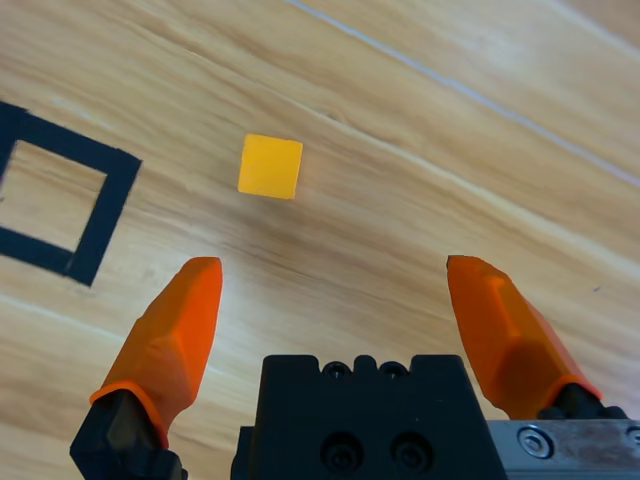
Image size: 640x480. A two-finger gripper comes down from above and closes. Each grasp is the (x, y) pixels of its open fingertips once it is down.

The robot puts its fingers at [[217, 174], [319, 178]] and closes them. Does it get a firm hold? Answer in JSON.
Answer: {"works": true}

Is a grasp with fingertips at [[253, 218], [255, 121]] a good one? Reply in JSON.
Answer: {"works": true}

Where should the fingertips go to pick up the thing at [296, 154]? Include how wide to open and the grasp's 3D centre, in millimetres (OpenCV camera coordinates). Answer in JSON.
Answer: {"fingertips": [[228, 167], [309, 175]], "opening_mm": 60, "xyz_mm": [-37, -57, 292]}

